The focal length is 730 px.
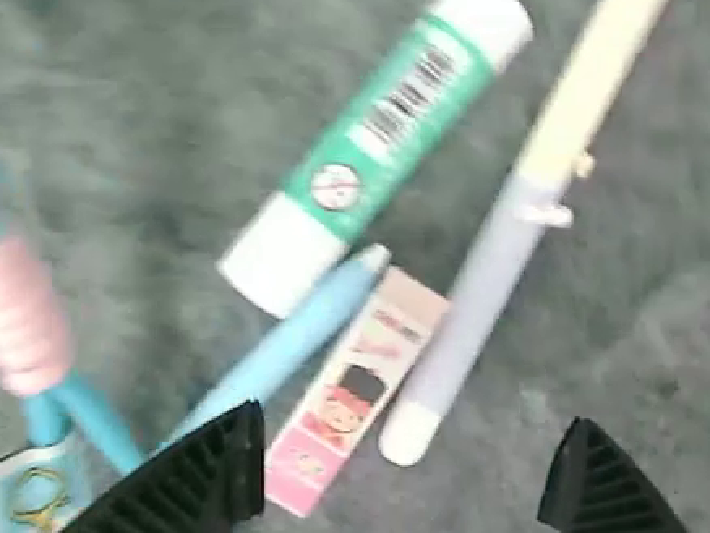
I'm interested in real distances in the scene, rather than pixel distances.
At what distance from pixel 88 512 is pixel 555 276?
12.0 centimetres

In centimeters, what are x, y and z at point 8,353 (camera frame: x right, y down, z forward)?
(-6.4, 1.6, 13.3)

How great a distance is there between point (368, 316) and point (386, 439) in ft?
0.105

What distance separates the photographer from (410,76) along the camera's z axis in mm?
158

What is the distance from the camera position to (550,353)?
17.8cm

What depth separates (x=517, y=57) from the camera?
0.565 feet

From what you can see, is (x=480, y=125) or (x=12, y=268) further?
(x=480, y=125)

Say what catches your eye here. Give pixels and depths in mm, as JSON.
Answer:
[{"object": "pink bead", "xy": [4, 315], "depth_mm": 129}, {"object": "green glue stick", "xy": [386, 119], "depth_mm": 158}, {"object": "blue pen", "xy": [279, 353], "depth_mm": 166}, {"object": "small pink eraser", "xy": [352, 394], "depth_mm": 163}, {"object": "tag", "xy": [20, 490], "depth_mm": 138}]

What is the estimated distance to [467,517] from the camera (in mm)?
181

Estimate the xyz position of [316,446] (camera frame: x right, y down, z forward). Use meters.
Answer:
(-0.009, 0.041, 0.164)

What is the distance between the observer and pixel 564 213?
0.169 m

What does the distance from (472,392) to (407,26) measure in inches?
3.43

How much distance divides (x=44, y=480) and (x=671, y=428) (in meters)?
0.145

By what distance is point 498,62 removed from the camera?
164 millimetres

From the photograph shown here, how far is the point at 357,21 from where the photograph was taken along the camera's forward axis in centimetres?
17.0

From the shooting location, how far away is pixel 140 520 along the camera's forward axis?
0.098m

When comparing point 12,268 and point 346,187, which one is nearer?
point 12,268
